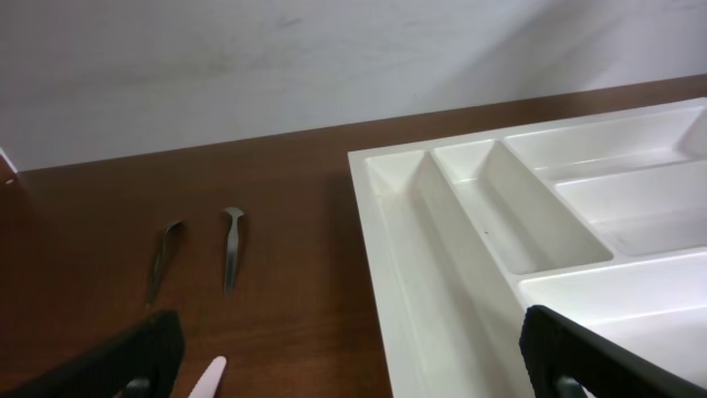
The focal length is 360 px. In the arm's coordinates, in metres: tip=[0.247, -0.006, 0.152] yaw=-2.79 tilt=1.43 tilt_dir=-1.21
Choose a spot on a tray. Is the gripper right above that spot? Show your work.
Tray: pixel (546, 213)
Spot straight below the gripper: below the image
Error right in the image ≈ 0.165 m
Error up in the image ≈ 0.210 m
Image right, in the arm's axes = (cos(yaw), sin(yaw)) = (cos(-2.79), sin(-2.79)) = (-0.939, -0.344)
Image up, in the arm's axes = (-sin(yaw), cos(yaw)) = (0.344, -0.939)
Move = error right × image right + error up × image up = 0.165 × (-0.939, -0.344) + 0.210 × (0.344, -0.939) = (-0.083, -0.254) m
Goal = tip + move = (0.247, -0.006) + (-0.083, -0.254) = (0.164, -0.260) m
Distance to move = √((-0.083)² + (-0.254)²) = 0.267 m
Lined up (within 0.02 m)? 0.267 ≥ 0.02, so no
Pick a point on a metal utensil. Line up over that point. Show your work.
Metal utensil: pixel (232, 243)
Spot straight below the gripper: below the image
Error right in the image ≈ -0.148 m
Error up in the image ≈ 0.228 m
Image right, in the arm's axes = (cos(yaw), sin(yaw)) = (cos(-2.79), sin(-2.79)) = (-0.939, -0.344)
Image up, in the arm's axes = (-sin(yaw), cos(yaw)) = (0.344, -0.939)
Move = error right × image right + error up × image up = -0.148 × (-0.939, -0.344) + 0.228 × (0.344, -0.939) = (0.217, -0.163) m
Goal = tip + move = (0.247, -0.006) + (0.217, -0.163) = (0.464, -0.169) m
Distance to move = √(0.217² + (-0.163)²) = 0.271 m
Lined up to begin with (within 0.02 m)? 0.271 ≥ 0.02, so no
